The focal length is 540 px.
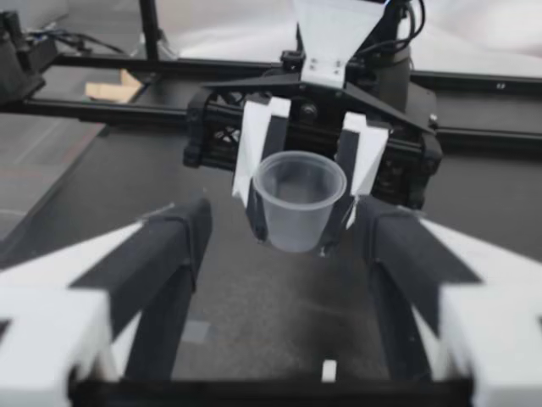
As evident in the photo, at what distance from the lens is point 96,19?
3.132 metres

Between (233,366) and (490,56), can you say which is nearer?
(233,366)

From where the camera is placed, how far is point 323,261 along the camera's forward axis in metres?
0.493

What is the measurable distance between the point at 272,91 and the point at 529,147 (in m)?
0.470

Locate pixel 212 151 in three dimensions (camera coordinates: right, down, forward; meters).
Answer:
(-0.032, -0.035, 0.314)

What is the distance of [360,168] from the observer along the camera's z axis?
270 mm

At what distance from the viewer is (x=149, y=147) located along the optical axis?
0.670 m

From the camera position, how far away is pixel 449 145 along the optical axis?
66.6 centimetres

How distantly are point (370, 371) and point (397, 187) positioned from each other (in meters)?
0.151

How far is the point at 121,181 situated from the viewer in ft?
1.994

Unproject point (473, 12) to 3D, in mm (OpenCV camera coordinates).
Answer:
(332, -322, 869)

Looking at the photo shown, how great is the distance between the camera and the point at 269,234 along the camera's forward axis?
0.245 meters

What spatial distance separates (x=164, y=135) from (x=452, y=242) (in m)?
0.641

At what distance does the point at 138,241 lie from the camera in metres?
0.092

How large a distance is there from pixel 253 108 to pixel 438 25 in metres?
0.732

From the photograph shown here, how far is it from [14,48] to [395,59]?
53.0cm

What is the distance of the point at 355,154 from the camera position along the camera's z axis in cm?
27.2

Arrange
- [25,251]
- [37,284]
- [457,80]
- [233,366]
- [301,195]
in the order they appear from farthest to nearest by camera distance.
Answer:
[457,80] → [25,251] → [233,366] → [301,195] → [37,284]

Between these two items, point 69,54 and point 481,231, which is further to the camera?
point 69,54

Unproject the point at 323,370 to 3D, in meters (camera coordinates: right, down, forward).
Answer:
(0.041, 0.117, 0.395)

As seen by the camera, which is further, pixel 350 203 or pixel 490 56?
pixel 490 56

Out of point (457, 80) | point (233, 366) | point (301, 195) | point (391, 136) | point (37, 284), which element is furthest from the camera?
point (457, 80)

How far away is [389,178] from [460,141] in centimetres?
38.8
